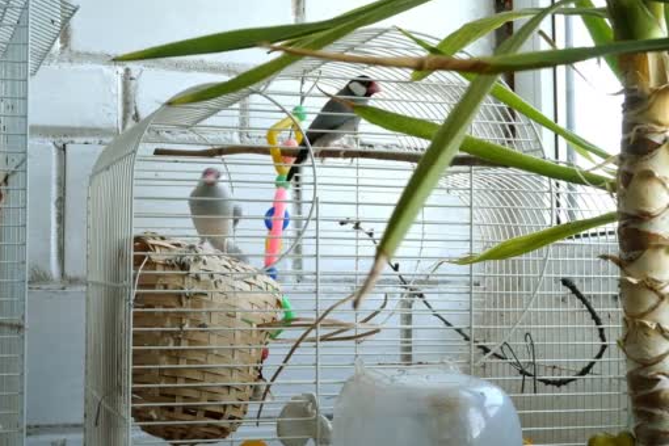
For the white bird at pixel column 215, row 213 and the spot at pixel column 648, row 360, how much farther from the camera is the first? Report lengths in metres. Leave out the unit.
0.59
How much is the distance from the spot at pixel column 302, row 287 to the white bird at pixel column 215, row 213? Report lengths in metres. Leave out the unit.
0.34
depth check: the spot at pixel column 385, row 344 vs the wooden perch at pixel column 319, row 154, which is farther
spot at pixel column 385, row 344
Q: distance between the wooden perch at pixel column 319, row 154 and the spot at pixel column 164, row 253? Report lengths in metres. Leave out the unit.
0.24
